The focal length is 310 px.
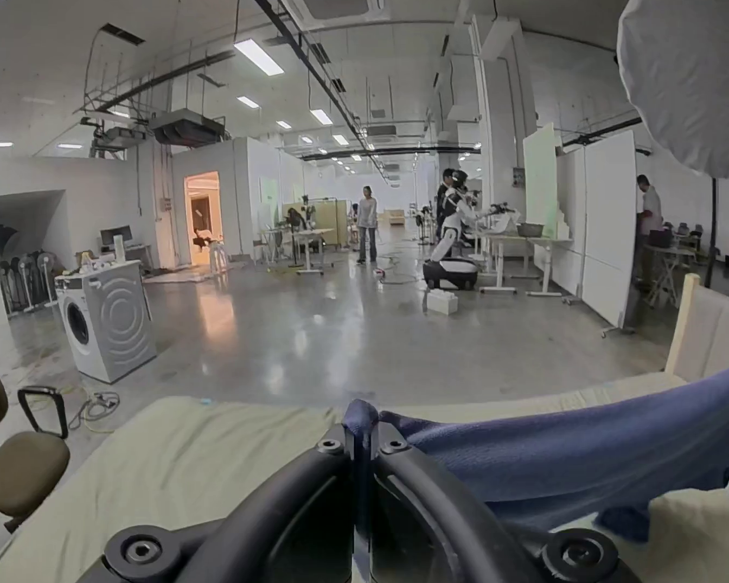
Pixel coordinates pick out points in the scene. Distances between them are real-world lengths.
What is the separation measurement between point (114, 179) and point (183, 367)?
614.0 cm

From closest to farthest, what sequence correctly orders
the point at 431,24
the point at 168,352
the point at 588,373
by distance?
1. the point at 588,373
2. the point at 168,352
3. the point at 431,24

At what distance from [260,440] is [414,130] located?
7619 millimetres

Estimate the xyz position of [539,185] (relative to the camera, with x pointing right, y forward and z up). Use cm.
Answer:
(227.4, 345.6, 138.1)

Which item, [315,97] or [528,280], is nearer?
[528,280]

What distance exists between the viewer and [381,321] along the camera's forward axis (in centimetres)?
295.6

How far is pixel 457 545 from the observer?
0.163 feet

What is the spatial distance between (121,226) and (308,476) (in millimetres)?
7847

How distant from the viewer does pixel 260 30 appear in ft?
11.053

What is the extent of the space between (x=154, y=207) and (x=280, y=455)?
281.47 inches

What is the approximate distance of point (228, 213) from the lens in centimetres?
642.9

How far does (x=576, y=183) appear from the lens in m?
2.824

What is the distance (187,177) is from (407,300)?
19.944 feet

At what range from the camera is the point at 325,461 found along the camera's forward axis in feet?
0.259

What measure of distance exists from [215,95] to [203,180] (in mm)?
2056

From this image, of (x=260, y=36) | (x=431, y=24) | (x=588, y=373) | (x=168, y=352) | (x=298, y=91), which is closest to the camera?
(x=588, y=373)

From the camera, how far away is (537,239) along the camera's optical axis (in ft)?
10.443

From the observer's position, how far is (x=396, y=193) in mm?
6746

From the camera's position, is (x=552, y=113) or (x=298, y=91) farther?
(x=298, y=91)

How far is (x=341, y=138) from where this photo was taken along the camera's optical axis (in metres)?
6.813

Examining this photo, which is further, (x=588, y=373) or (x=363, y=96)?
(x=363, y=96)

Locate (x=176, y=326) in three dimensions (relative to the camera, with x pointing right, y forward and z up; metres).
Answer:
(-2.083, 3.009, -0.385)

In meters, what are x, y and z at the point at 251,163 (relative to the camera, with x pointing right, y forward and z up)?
(-2.500, 6.181, 2.842)
